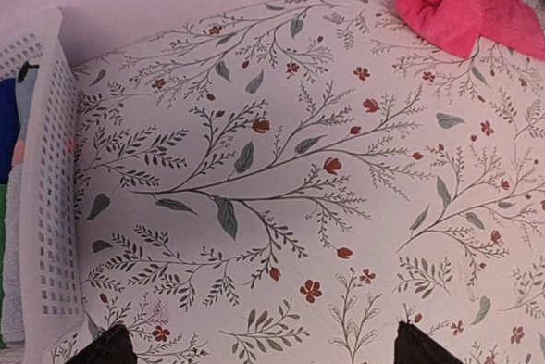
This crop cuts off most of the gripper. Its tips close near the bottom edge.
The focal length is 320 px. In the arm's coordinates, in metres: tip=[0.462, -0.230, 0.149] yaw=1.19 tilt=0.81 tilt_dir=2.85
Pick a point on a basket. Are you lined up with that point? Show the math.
Basket: pixel (50, 292)
Spot straight below the gripper: (280, 319)
Offset right in the image ≈ -0.162 m
Offset up in the image ≈ 0.009 m
Image right, in the arm's axes = (cos(yaw), sin(yaw)) = (cos(1.19), sin(1.19)) = (0.372, 0.928)
Image up, in the arm's axes = (-sin(yaw), cos(yaw)) = (-0.928, 0.372)
Move = offset right × image right + offset up × image up = -0.162 × (0.372, 0.928) + 0.009 × (-0.928, 0.372) = (-0.069, -0.147) m
Target = tip + move = (0.462, -0.230) + (-0.069, -0.147) = (0.393, -0.377) m
Distance to move = √((-0.069)² + (-0.147)²) = 0.162 m
Lined up (within 0.02 m)? 0.162 ≥ 0.02, so no
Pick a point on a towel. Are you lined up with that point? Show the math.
Towel: pixel (452, 6)
Spot straight below the gripper: (280, 319)
Offset right in the image ≈ 0.187 m
Offset up in the image ≈ 0.275 m
Image right, in the arm's axes = (cos(yaw), sin(yaw)) = (cos(1.19), sin(1.19)) = (0.372, 0.928)
Image up, in the arm's axes = (-sin(yaw), cos(yaw)) = (-0.928, 0.372)
Move = offset right × image right + offset up × image up = 0.187 × (0.372, 0.928) + 0.275 × (-0.928, 0.372) = (-0.186, 0.276) m
Target = tip + move = (0.462, -0.230) + (-0.186, 0.276) = (0.276, 0.046) m
Distance to move = √((-0.186)² + 0.276²) = 0.333 m
Lined up (within 0.02 m)? 0.333 ≥ 0.02, so no
